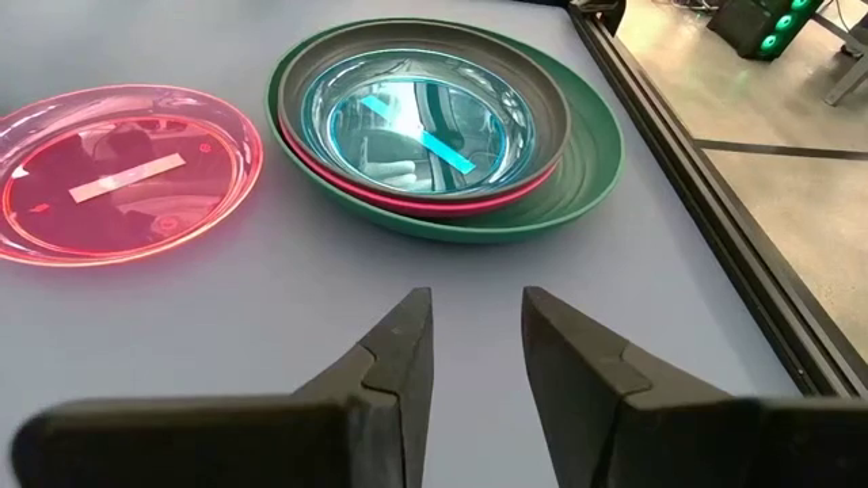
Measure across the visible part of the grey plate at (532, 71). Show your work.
Actual size ~ 19.7 cm
Edge pixels: (280, 104), (568, 118)
Size in pixels = sqrt((568 - 280)**2 + (118 - 104)**2) = 288 px
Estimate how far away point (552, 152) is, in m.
0.29
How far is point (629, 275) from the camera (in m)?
0.29
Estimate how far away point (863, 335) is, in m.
1.34
